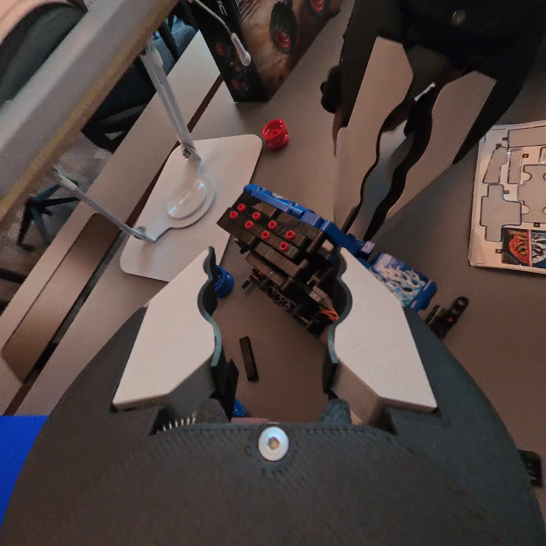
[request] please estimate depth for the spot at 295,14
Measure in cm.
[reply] 33.0 centimeters
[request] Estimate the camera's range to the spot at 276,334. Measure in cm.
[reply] 22.6 centimeters
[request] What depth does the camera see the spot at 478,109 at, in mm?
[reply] 128 millimeters
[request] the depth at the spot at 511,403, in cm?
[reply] 15.3 centimeters
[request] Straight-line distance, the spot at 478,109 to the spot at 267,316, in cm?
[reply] 20.3 centimeters
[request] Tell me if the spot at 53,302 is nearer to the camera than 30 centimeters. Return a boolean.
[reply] false
